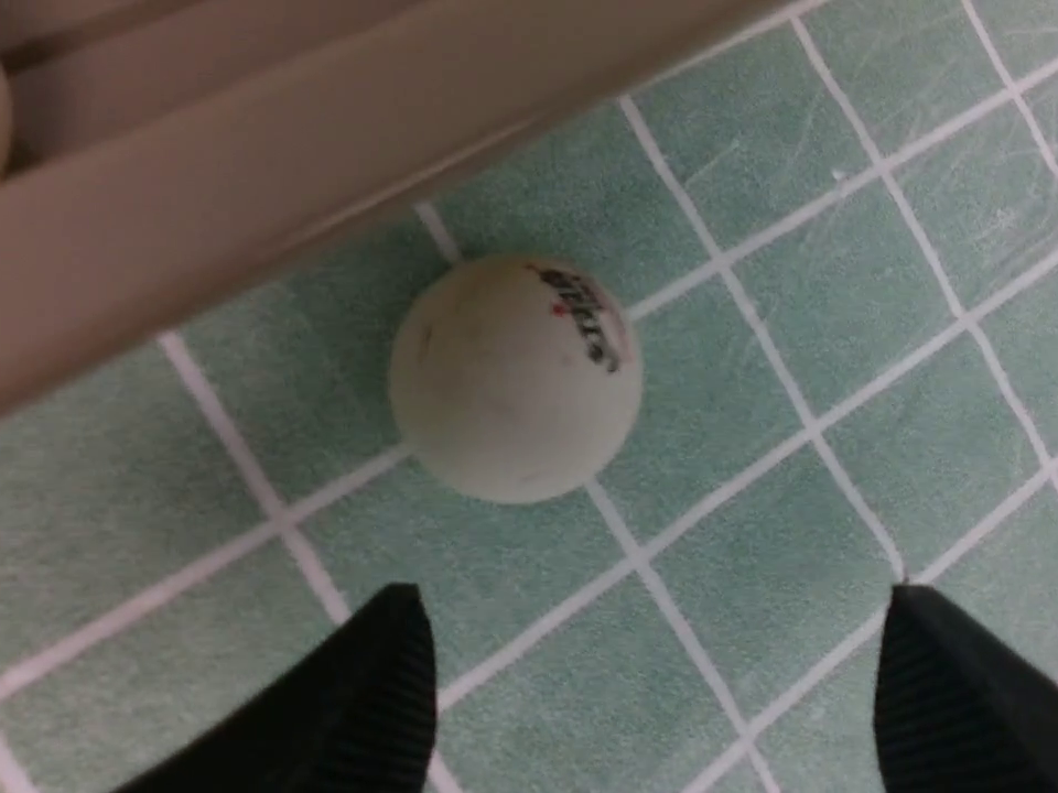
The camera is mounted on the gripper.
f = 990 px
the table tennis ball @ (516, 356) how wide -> about 3.8 centimetres
